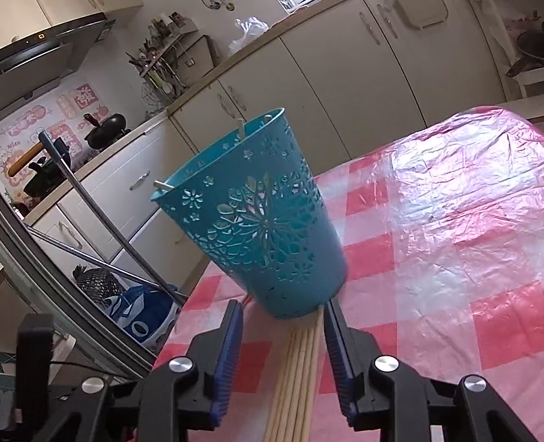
Prompt: the camera and the spot at <497, 372> less than 7 cm apart? Reply YES or NO.
Response: NO

Prompt: For this image, determine the depth of the spot at <236, 140>. In cm, please.
Response: 30

Prompt: For this image, determine the depth of the spot at <214, 410>. In cm, please.
Response: 7

Prompt: Camera distance of the spot at <390, 171>? In cm, please.
Response: 38

